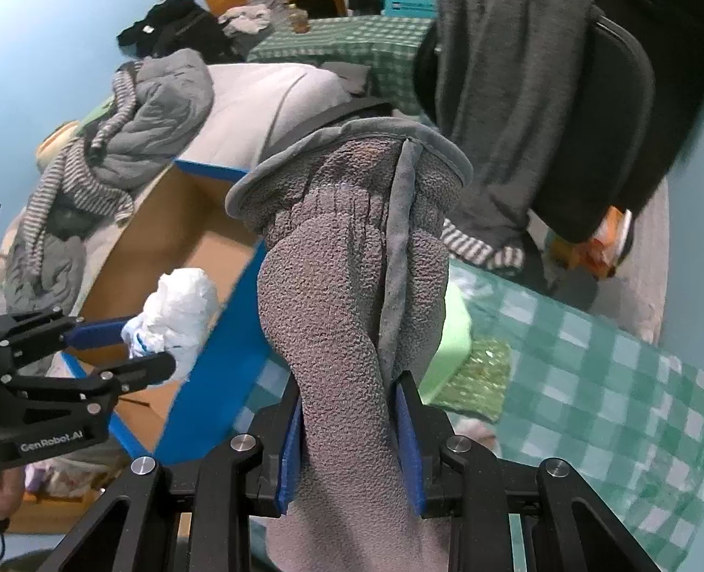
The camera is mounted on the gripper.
How much is the distance from point x=225, y=127 to the grey fleece mitten at x=349, y=326? Use a full sentence.
The grey fleece mitten at x=349, y=326 lies at a distance from point x=225, y=127 of about 116.0 centimeters.
distance from camera to the checked tablecloth at x=606, y=380? Use a full sentence.
The depth of the checked tablecloth at x=606, y=380 is 25.9 centimeters.
Estimate the extra distance from the camera to the grey fleece mitten at x=349, y=326 compared with point x=291, y=470. Use a full sentence.
Taking point x=291, y=470 as the reference, the grey fleece mitten at x=349, y=326 is farther away by 2.9 centimeters.
From the camera, how far is point x=225, y=127? Use a full sentence.
The distance from the camera to point x=225, y=127 is 101.3 centimeters.
what is distance of point x=309, y=57 to the camera
Use a full sentence.
The range from the camera to point x=309, y=57 is 139.4 centimeters.
Who's closer to the camera, point x=360, y=494 or point x=555, y=379? Use a full sentence.
Weighing point x=360, y=494 against point x=555, y=379 for camera distance, the nearer is point x=360, y=494.
In this photo, does point x=517, y=208 lie less than 32 centimeters from the point the shot was taken from? Reply YES or NO.
NO.
